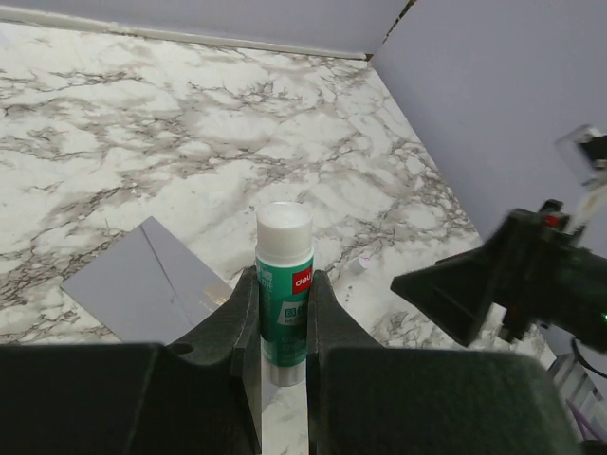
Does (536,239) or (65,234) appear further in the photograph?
(65,234)

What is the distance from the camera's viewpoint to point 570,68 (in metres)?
0.593

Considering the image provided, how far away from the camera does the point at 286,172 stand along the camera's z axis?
1.763ft

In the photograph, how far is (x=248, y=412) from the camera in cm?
8.1

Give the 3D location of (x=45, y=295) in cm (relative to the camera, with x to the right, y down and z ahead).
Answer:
(-22.6, 5.5, 31.8)

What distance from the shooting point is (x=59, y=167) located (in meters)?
0.374

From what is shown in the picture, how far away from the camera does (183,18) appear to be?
0.552 metres

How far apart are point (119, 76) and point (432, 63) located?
60.2 cm

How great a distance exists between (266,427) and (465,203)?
0.597 meters

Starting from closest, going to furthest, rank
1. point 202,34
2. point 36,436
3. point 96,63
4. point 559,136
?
point 36,436, point 96,63, point 202,34, point 559,136

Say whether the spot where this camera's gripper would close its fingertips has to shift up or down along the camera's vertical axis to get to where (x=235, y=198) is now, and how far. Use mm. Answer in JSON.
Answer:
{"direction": "up", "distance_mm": 61}

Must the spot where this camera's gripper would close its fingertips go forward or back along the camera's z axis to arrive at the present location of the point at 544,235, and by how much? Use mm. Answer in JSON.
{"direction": "forward", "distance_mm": 85}

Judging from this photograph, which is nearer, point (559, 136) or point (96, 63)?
point (96, 63)

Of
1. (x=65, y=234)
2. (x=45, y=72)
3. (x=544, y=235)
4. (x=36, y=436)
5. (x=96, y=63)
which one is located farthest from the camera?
(x=96, y=63)

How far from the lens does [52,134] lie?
1.266ft

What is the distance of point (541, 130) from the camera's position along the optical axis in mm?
644

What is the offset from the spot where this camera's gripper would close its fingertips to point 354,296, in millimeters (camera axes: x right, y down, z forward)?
(70, 67, 347)

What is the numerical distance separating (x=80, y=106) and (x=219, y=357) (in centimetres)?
45.7

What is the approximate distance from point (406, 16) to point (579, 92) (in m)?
0.383

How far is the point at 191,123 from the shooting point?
488mm

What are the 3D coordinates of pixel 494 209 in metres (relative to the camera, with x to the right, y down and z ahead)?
(0.371, -0.046, 0.731)

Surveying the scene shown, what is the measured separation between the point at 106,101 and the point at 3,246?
0.207m

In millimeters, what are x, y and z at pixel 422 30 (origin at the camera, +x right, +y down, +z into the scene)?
(241, -420, 768)

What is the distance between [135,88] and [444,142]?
0.598 meters

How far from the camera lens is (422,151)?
30.21 inches

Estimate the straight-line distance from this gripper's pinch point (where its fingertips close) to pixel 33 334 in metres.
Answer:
0.274

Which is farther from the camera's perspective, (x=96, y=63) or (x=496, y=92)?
(x=496, y=92)
